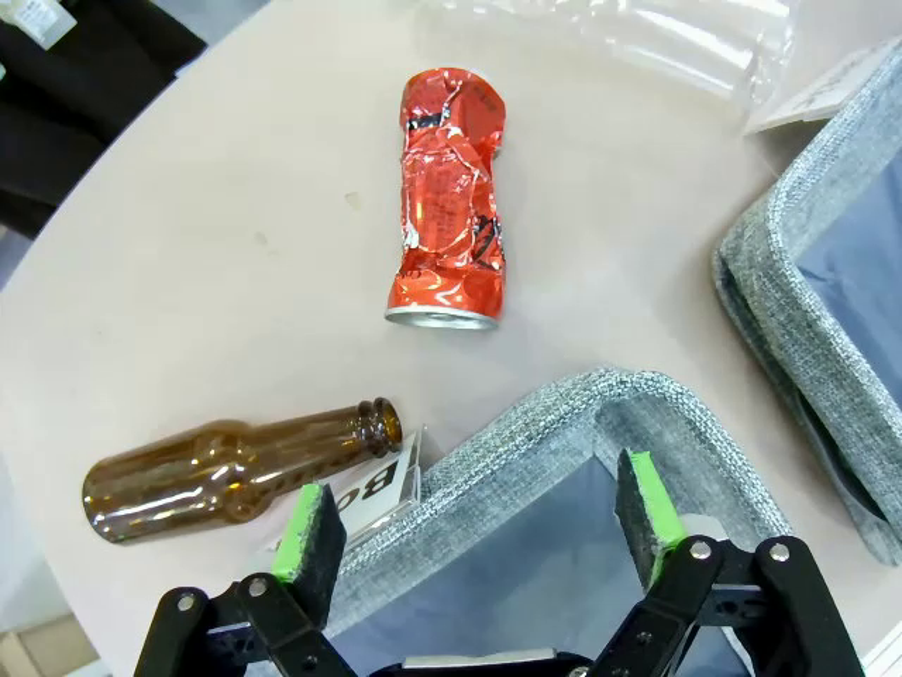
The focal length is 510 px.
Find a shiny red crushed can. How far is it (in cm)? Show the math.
Location: (448, 200)
Edges: (400, 194), (494, 201)
Apparent size = √((494 − 400)² + (201 − 194)²) = 94 px
True size ≈ 4.3 cm
Distance from the camera = focal length × true size / apparent size = 510 × 4.3 / 94 = 23.3 cm
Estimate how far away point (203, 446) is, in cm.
22.0
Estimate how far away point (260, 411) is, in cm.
26.8
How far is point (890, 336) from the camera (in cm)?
21.1
